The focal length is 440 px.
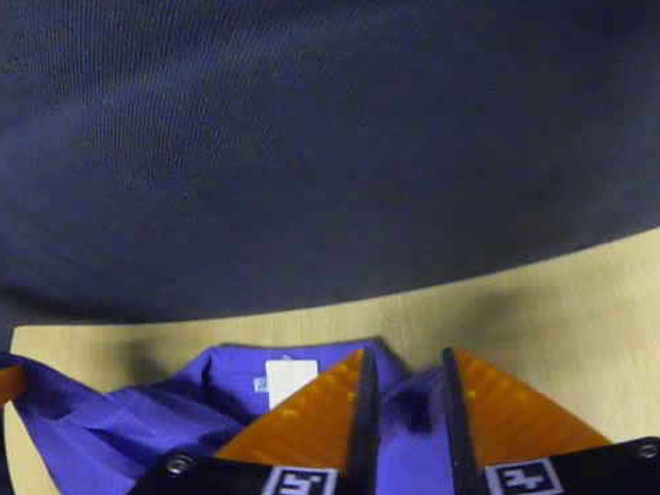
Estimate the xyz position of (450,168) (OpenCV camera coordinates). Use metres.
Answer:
(0.047, -0.035, 0.160)

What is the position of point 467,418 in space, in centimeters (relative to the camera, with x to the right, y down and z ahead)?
(3.2, 5.0, 9.6)

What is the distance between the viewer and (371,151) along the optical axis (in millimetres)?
144

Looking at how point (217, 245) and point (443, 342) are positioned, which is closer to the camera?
point (217, 245)

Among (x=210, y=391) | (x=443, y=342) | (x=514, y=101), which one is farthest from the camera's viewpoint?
(x=210, y=391)

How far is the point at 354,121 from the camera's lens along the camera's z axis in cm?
12.7

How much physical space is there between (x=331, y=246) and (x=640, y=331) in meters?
0.26

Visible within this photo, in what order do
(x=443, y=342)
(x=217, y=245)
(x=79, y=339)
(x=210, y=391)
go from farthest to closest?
(x=79, y=339) > (x=210, y=391) > (x=443, y=342) > (x=217, y=245)

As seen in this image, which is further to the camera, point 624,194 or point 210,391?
point 210,391

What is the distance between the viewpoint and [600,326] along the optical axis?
29.0 cm

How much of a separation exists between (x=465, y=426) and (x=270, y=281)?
0.22 metres

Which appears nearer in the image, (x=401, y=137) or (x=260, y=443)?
(x=260, y=443)

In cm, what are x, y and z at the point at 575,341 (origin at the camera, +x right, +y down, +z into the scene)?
(19.0, 9.3, 29.4)

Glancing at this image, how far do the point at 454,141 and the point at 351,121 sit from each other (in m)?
0.04

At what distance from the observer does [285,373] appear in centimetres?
36.8

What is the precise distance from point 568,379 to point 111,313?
426 millimetres

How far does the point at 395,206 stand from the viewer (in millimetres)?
192

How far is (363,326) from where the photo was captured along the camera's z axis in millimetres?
377

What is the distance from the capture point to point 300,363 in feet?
1.21

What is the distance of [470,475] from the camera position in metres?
0.07

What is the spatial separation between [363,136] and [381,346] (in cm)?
26.1

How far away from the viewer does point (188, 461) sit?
0.07m

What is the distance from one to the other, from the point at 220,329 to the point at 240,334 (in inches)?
1.07
